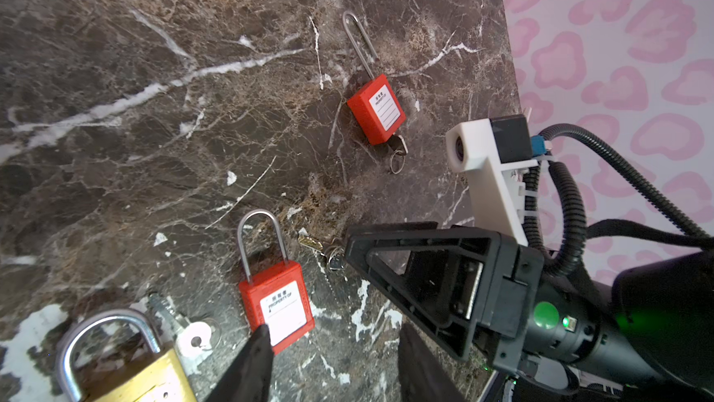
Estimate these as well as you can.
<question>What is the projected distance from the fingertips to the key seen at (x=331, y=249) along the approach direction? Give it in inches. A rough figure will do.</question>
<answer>~5 inches</answer>
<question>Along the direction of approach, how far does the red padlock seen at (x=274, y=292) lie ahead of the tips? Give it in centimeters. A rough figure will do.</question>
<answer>~7 centimeters</answer>
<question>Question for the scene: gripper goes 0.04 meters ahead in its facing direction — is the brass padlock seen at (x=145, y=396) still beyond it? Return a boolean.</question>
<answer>false</answer>
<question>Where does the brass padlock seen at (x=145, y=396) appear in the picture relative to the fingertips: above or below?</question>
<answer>below</answer>
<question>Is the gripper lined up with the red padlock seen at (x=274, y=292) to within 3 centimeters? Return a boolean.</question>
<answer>false</answer>
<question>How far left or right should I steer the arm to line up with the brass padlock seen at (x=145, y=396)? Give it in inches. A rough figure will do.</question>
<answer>left 4 inches</answer>
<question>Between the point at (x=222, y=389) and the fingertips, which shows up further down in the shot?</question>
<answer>the point at (x=222, y=389)</answer>
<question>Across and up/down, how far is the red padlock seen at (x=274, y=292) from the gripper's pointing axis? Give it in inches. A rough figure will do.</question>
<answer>left 1 inch / down 2 inches</answer>
